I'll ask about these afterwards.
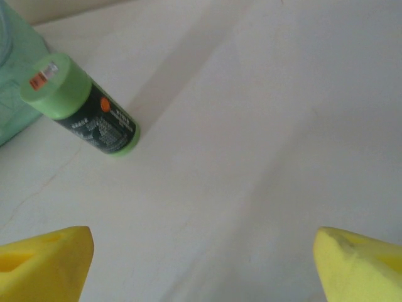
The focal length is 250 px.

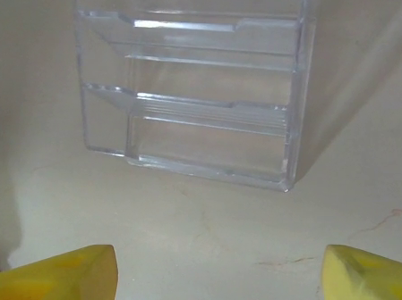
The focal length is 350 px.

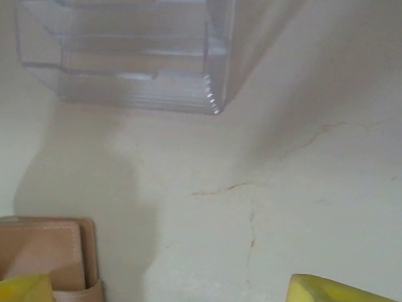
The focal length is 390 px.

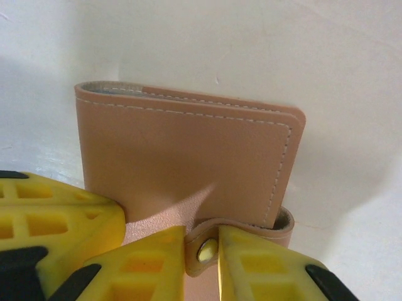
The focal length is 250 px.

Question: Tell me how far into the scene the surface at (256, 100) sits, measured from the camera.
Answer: Roughly 86 mm

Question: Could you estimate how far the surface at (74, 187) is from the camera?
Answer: Roughly 92 mm

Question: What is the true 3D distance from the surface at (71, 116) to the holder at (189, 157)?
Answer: Roughly 55 mm

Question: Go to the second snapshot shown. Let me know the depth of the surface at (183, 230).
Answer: Roughly 225 mm

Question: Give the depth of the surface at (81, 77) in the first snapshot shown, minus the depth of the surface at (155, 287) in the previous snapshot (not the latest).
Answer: -47 mm

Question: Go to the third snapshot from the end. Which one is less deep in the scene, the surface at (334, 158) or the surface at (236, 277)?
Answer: The surface at (334, 158)

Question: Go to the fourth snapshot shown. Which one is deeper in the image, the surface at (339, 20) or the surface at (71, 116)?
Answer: The surface at (71, 116)

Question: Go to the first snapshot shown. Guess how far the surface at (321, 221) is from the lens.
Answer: Roughly 187 mm

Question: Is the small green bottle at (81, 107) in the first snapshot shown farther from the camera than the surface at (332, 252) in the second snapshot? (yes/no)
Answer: Yes

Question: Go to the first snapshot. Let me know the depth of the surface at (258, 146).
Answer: Roughly 229 mm

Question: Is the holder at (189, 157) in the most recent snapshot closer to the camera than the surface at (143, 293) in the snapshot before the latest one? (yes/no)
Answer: Yes

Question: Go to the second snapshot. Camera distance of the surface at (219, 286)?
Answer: Roughly 224 mm

